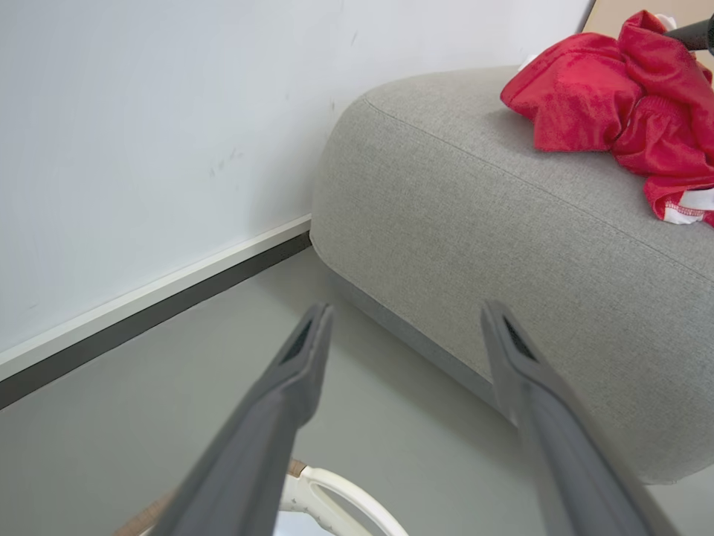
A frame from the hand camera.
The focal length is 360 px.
Where in the image do you see a pale wall, and how far from the camera (in inches)? Not visible? Then just say 'None'.
(108, 150), 14.9 inches
Judging from the image, how far is the surface at (601, 301) from the clothing @ (636, 127)? Reply in plain English. Not visible? Then just say 'None'.
Estimated: 6.4 inches.
What is the distance between the camera and the surface at (15, 322)? Reply in plain English.
That's 15.4 inches.
Camera-to-surface at (303, 68) range? Reply in plain English.
19.7 inches or so.
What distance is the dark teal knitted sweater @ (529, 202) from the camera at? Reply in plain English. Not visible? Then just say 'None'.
None
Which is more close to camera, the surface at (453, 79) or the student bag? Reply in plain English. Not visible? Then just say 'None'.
None
Find the seat and give the pixel. Not visible? Then just say 'None'.
(518, 246)
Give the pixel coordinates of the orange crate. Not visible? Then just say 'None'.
None
